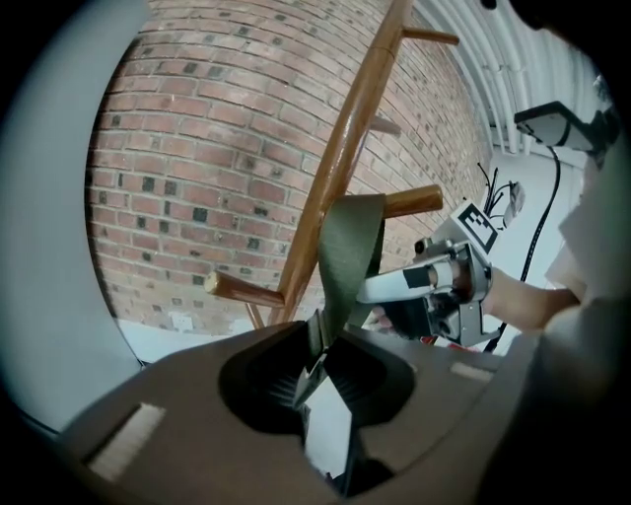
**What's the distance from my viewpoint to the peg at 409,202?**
10.0cm

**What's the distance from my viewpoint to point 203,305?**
48.9cm

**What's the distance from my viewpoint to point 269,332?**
7.9cm

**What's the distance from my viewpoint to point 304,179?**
43.4cm

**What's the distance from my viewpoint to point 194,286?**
44.5cm

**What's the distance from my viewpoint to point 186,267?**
40.8cm

